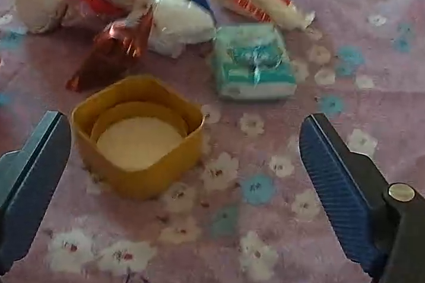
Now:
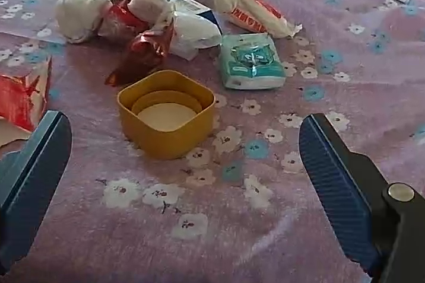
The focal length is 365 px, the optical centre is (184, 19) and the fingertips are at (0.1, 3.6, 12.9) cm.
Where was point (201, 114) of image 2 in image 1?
[184, 143]
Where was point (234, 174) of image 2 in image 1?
[227, 226]
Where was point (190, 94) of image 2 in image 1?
[171, 108]
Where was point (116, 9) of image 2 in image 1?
out of view
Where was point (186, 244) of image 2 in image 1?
out of view
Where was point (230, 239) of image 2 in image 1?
out of view
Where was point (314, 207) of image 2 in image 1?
[335, 278]
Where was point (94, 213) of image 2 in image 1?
[35, 278]
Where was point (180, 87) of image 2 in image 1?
[157, 98]
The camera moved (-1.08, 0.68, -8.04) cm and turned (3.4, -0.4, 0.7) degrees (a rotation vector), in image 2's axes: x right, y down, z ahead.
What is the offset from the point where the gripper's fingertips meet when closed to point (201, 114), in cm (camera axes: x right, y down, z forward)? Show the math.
Same point in image 1: (184, 143)
Lens distortion: small
With the camera's turn undone = (184, 143) rotated by (-3.4, 0.4, -0.7) degrees = (188, 168)
Parallax in y = 168 - 114 = 54 px
Pixels from centre = 168 - 19 = 149 px
Depth = (focal length * move down - pixels from centre * move ahead) / parallax = (365 * 0.68 - 149 * (-8.04)) / 54 = (248.2 - (-1197.96)) / 54 = 1446.16 / 54 = 26.8 cm
Right of the camera ≈ 1.3 cm
Down from the camera ≈ 7.2 cm
From the fingertips = (right, down, depth) - fingertips = (1.3, 7.2, 26.8) - (0.1, 3.6, 12.9) = (1.2, 3.6, 13.9) cm
Would closing now pinch that exact spot? no
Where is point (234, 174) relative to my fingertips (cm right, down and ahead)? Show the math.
Same point in image 1: (227, 226)
Lens distortion: too large to triangulate
Depth by eye ≈ 24.0 cm
Right of the camera ≈ 3.5 cm
Down from the camera ≈ 11.0 cm
From the fingertips = (right, down, depth) - fingertips = (3.5, 11.0, 24.0) - (0.1, 3.6, 12.9) = (3.4, 7.4, 11.1) cm
Would closing now pinch that exact spot? no
